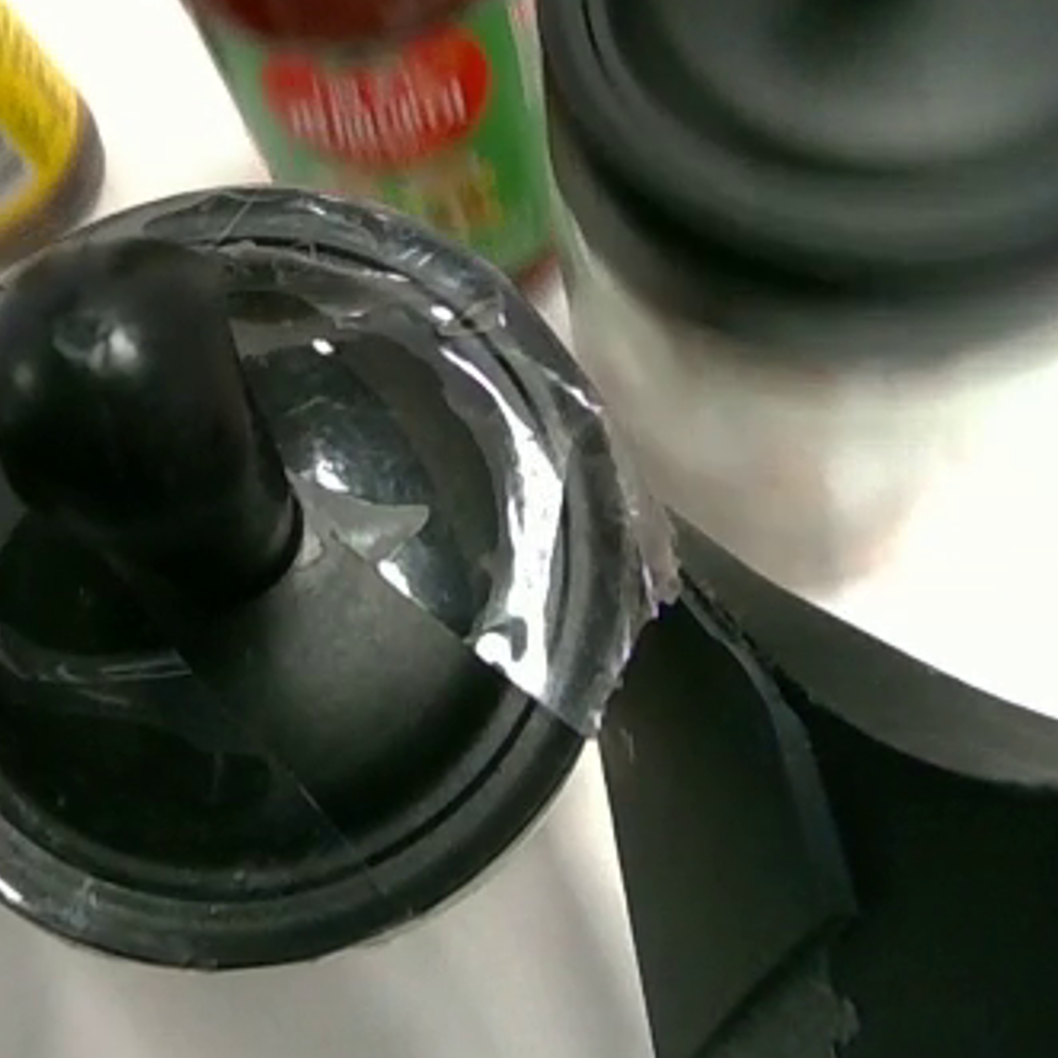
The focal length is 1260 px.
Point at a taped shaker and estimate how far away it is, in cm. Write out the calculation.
Position in the image: (263, 564)
Opposite edges: (29, 914), (453, 248)
Size in pixels = sqrt((453 - 29)**2 + (914 - 248)**2) = 790 px
Actual size ~ 6.1 cm
Depth = focal length * actual size / size in pixels = 1260 * 6.1 / 790 = 9.7 cm
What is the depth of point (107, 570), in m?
0.10
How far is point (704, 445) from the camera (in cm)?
14.1
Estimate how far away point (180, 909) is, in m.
0.09
